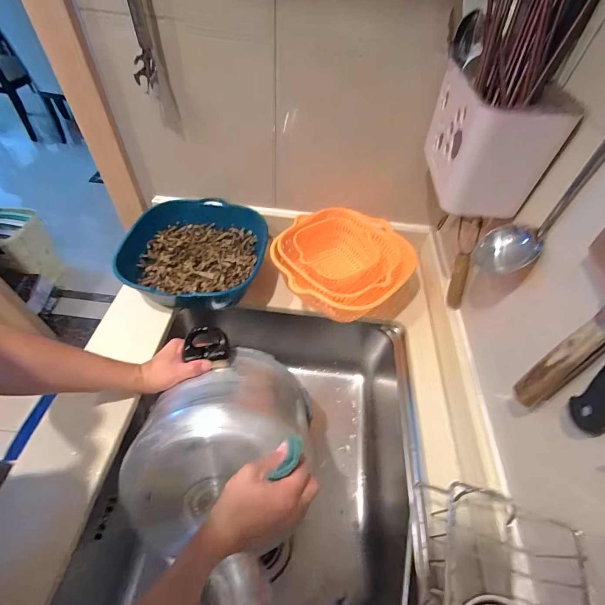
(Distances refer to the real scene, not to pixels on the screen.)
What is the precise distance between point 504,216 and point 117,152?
638mm

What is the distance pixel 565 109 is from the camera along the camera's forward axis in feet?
1.002

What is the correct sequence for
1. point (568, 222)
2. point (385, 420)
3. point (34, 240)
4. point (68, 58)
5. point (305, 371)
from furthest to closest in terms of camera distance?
point (34, 240) > point (305, 371) > point (385, 420) > point (68, 58) > point (568, 222)

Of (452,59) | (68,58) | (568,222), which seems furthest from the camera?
(68,58)

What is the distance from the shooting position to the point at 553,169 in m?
0.352

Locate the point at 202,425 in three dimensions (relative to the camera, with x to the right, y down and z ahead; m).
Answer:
(-0.112, 0.138, 0.358)

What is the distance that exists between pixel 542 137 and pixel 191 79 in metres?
0.525

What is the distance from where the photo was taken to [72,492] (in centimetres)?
39.1

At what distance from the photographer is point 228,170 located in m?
0.717

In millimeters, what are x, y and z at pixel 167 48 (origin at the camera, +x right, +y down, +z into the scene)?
(-206, -388, 486)

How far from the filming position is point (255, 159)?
72.0 centimetres

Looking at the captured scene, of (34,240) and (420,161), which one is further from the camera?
(34,240)

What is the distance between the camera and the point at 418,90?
581 mm

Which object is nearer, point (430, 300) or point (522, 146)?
point (522, 146)

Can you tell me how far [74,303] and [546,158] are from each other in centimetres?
182.4

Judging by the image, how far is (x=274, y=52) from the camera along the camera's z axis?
51.7cm

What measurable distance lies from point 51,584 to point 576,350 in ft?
1.856

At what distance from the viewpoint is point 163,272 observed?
0.558 m

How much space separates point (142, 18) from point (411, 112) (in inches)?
18.53

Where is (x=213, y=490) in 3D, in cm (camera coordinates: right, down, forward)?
(-10.4, 22.1, 37.3)

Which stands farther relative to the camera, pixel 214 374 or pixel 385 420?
pixel 385 420

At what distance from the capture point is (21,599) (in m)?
0.328

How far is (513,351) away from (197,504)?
432 mm
